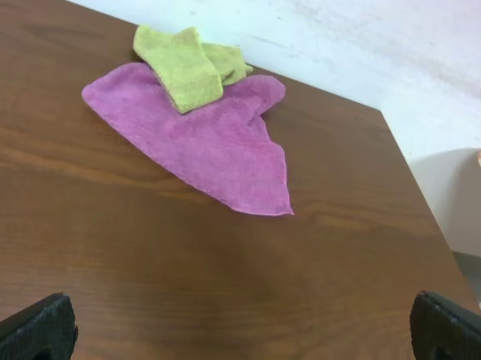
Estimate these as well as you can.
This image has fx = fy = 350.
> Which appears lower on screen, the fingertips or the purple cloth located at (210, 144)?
the fingertips
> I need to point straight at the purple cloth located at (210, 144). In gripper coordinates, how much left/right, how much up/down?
left 3.9 cm / down 6.8 cm
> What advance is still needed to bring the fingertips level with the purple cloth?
38.8 cm
